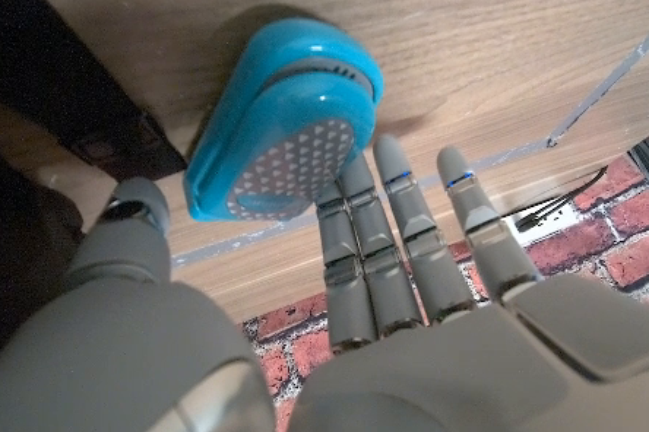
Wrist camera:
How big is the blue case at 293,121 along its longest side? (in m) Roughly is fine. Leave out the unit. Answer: 0.07
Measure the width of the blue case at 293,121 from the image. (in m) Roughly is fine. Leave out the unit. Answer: 0.05
